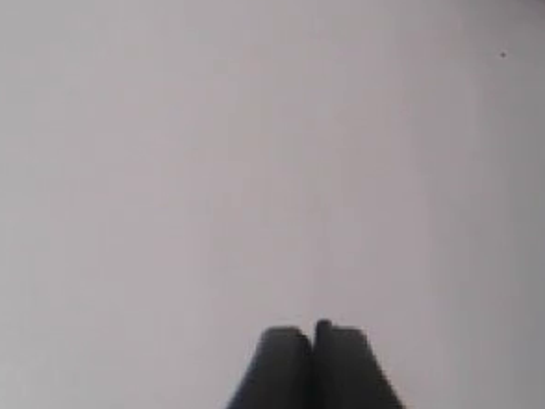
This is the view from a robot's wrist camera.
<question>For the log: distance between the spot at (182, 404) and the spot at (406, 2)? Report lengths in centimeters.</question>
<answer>14.6 centimeters.</answer>
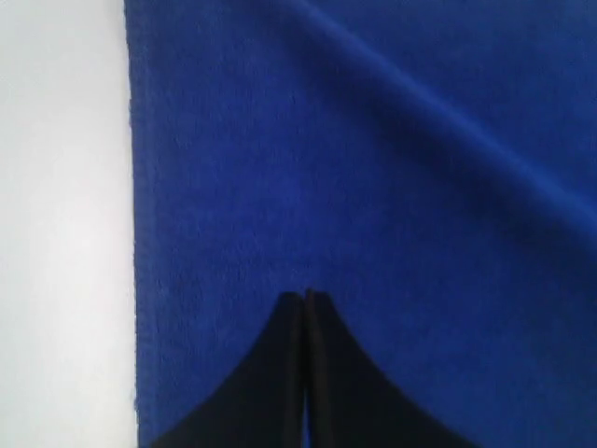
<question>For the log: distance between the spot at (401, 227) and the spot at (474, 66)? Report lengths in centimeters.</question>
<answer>7.1 centimeters.</answer>
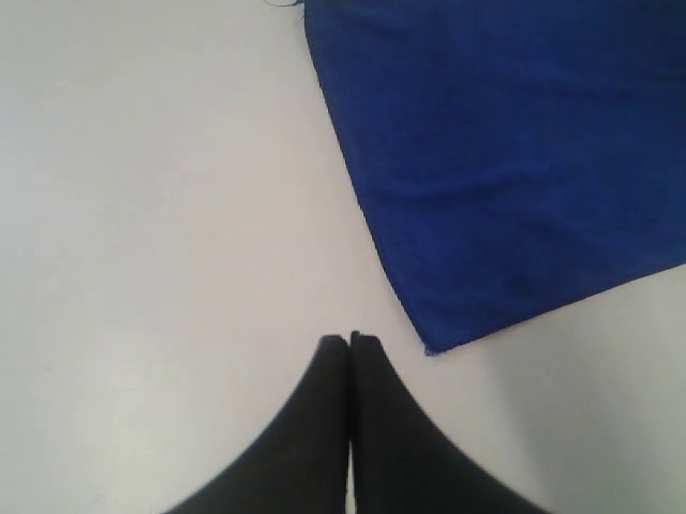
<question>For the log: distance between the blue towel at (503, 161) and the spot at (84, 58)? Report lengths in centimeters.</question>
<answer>33.0 centimeters.</answer>
